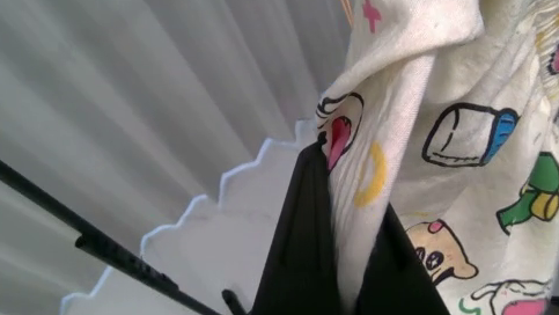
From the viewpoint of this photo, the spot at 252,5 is 1.247 m away.
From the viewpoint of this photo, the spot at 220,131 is 1.462 m away.
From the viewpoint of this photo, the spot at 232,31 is 1.258 m away.
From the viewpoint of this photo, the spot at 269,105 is 1.471 m away.
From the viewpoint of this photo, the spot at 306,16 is 1.381 m away.
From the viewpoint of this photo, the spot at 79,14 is 1.002 m away.
